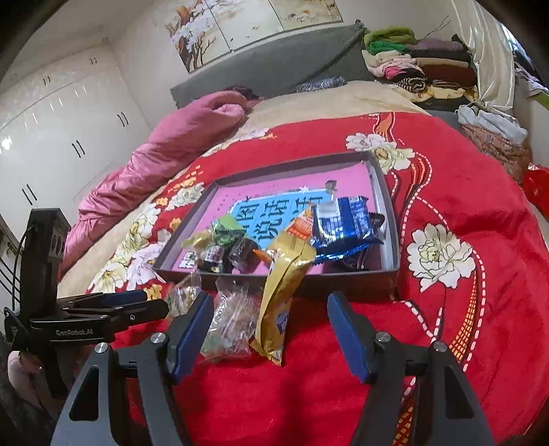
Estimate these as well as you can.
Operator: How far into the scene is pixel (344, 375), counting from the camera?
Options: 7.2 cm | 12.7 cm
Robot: 12.7 cm
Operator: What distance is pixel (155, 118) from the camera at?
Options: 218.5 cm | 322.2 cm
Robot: 218.5 cm
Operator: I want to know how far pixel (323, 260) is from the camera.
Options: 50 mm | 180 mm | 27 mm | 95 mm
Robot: 180 mm
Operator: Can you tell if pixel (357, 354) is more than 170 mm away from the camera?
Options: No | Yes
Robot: No
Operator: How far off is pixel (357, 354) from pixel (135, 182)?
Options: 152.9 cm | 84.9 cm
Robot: 84.9 cm
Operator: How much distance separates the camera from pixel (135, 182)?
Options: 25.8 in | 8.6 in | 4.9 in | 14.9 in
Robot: 25.8 in
